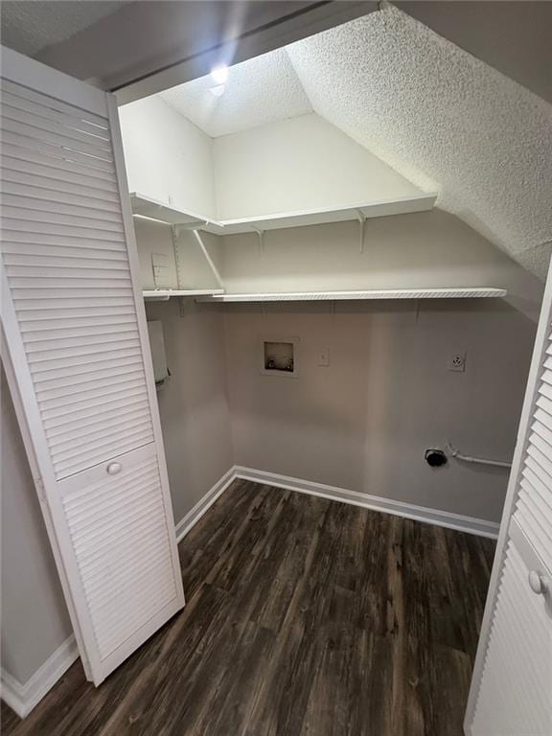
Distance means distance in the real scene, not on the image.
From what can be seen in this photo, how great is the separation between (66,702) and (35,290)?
1.69 metres

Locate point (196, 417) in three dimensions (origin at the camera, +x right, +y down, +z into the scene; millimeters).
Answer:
(-594, 371, 2213)

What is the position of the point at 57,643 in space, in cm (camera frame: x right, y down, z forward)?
(-99, 124, 133)

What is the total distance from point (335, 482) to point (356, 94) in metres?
2.36

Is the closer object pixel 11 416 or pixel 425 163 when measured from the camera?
pixel 11 416

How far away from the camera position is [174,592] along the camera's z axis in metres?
1.53

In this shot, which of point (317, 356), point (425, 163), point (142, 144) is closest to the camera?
point (425, 163)

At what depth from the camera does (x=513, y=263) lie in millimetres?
1636

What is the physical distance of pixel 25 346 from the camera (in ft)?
2.99

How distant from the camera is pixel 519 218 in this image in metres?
1.15

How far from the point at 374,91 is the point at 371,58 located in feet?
0.50

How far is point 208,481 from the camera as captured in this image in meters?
2.40

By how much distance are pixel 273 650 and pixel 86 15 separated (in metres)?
2.45

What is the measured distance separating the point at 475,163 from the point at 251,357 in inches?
69.7

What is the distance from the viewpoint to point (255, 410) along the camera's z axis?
8.30 feet

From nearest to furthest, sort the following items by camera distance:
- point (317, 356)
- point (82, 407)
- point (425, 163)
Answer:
point (82, 407), point (425, 163), point (317, 356)

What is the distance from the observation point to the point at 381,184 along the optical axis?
1802mm

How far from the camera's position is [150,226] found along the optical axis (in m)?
1.71

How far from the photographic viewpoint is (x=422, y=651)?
139 cm

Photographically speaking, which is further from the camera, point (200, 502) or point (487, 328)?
point (200, 502)

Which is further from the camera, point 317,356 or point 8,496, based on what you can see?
point 317,356

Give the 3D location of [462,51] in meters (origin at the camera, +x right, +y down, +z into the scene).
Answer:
(0.40, -0.68, 0.63)

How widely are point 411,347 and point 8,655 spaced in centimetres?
246
